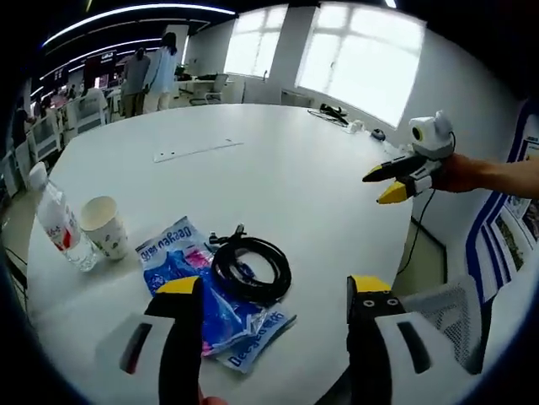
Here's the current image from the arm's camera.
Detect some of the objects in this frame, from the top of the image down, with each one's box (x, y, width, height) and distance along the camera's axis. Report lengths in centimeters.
white chair: [189, 73, 39, 32]; 260.5 cm
white chair: [280, 89, 33, 19]; 207.0 cm
blue plastic snack bag: [136, 217, 130, 139]; 18.6 cm
coiled black cable: [209, 224, 82, 82]; 20.8 cm

